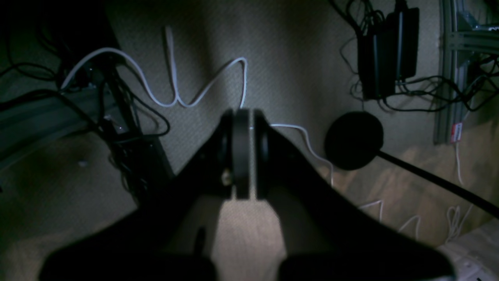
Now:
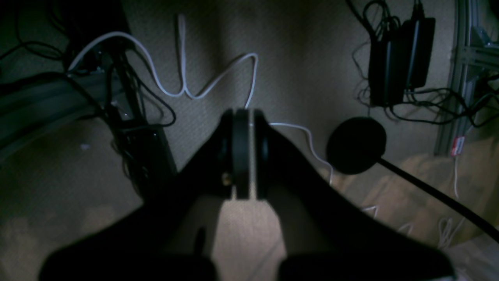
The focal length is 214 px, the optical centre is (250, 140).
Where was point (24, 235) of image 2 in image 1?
[28, 257]
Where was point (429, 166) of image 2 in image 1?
[430, 155]
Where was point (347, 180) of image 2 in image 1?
[349, 176]
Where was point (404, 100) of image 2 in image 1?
[396, 92]
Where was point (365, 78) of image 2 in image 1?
[356, 72]
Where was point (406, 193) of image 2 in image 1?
[410, 185]
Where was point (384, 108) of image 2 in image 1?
[378, 101]
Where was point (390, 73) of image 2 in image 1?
[379, 66]
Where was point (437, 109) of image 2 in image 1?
[431, 97]
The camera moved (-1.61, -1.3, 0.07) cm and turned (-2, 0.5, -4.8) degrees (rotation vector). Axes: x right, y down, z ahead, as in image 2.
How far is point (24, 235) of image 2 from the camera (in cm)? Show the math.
Same point in image 1: (28, 257)
Lens distortion: small
Corrected for the turn = (28, 257) rotated by (2, -0.5, 4.8) degrees = (19, 230)
Parallax in x = 19 - 24 = -5 px, too small to triangulate
Estimated depth ≈ 67.0 cm
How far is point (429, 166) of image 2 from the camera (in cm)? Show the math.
Same point in image 1: (430, 155)
Lens distortion: small
Corrected for the turn = (430, 155) rotated by (2, -0.5, 4.8) degrees = (425, 162)
Parallax in x = 425 - 429 = -4 px, too small to triangulate
Estimated depth ≈ 88.8 cm
